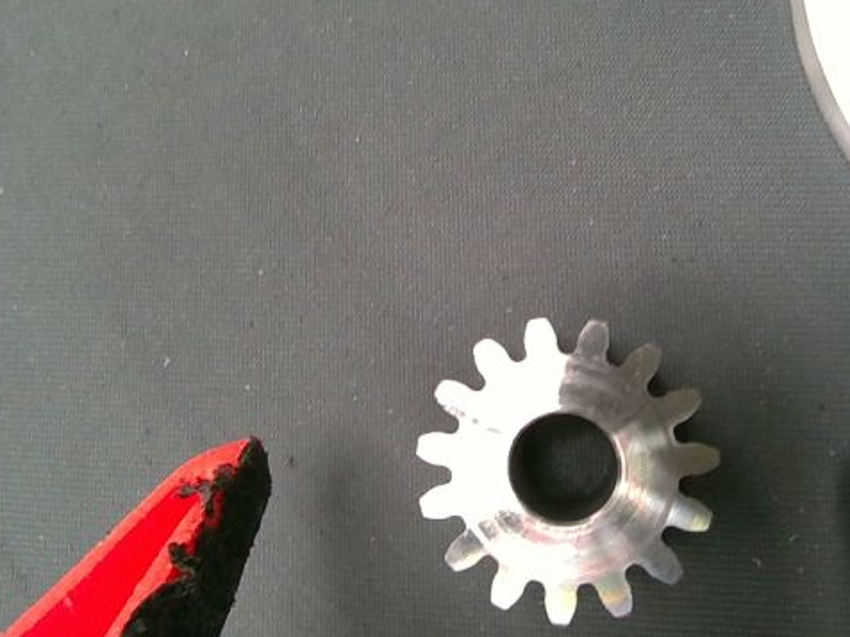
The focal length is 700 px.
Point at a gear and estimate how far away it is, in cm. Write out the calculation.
Pixel: (563, 555)
Edges: (568, 354), (568, 621)
Size in the image = 621 - 354 = 267 px
True size ≈ 3.6 cm
Depth = focal length * true size / size in the image = 700 * 3.6 / 267 = 9.4 cm
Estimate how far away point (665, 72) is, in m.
0.124
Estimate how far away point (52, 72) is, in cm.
13.7
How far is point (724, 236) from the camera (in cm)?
12.0
